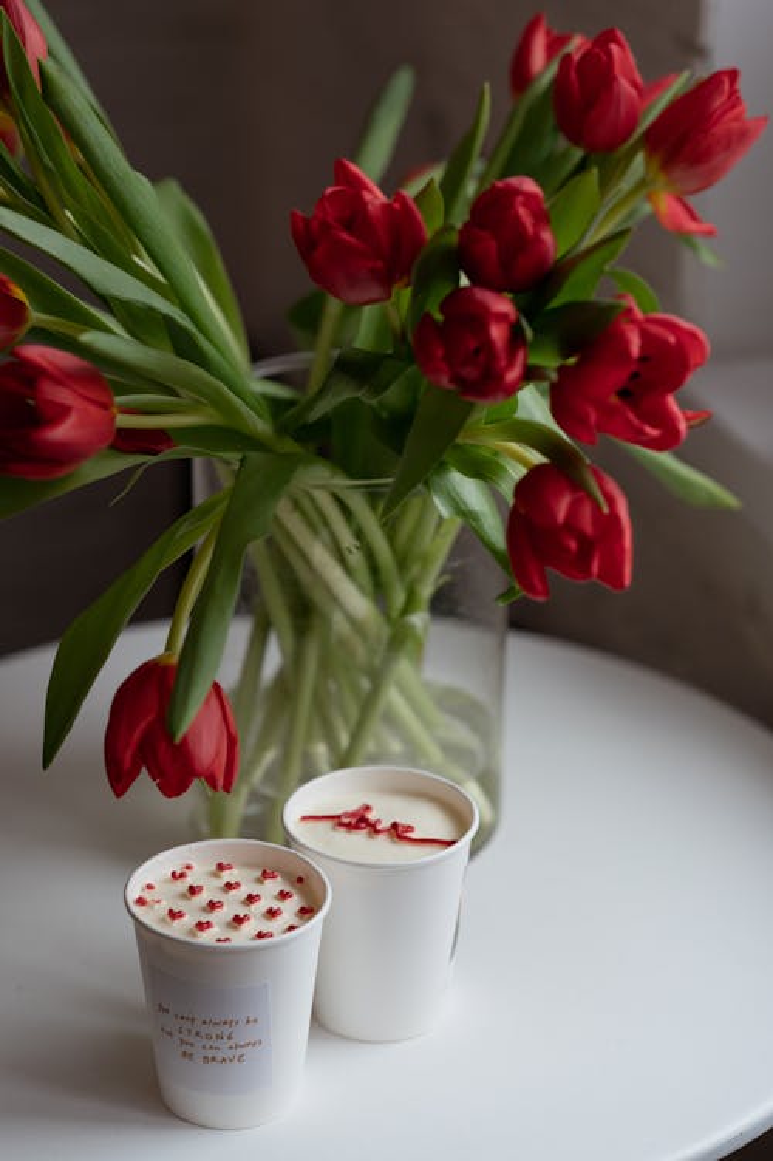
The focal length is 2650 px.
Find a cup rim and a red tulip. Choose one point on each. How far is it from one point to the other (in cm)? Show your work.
Cup rim: at (229, 946), depth ≈ 105.2 cm
Red tulip: at (698, 147), depth ≈ 110.8 cm
Difference in the image plane ≈ 37.9 cm
Depth difference = 110.8 − 105.2 = 5.6 cm
Distance = √(difference in the image plane² + depth difference²) = √(37.9² + 5.6²) = 38.3 cm
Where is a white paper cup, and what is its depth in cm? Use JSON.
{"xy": [231, 997], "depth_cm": 106.8}
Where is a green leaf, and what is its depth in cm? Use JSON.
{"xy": [132, 200], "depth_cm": 111.2}
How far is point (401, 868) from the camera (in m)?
1.106
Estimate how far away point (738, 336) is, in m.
1.623
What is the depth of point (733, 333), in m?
1.620
